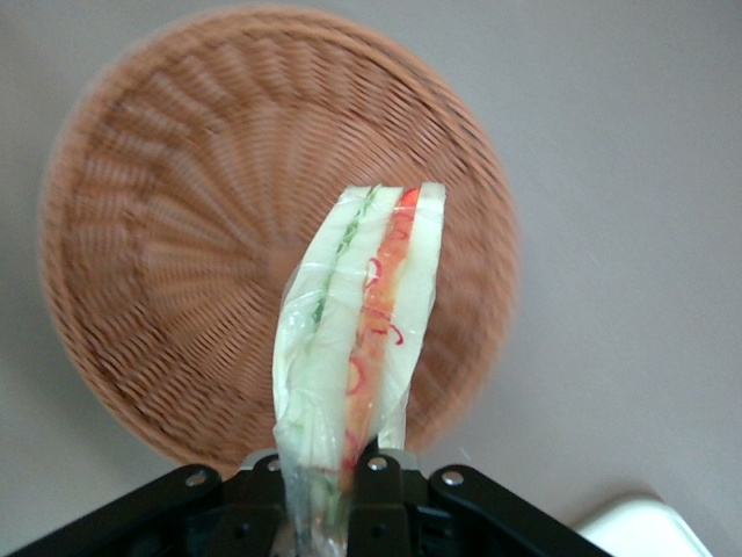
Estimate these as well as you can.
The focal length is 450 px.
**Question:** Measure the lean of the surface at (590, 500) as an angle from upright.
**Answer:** 90°.

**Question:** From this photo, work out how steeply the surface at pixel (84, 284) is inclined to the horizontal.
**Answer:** 62°.

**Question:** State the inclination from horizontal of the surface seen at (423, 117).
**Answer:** 61°.

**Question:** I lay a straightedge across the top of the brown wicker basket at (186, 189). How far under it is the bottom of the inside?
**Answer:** 0.046 meters.

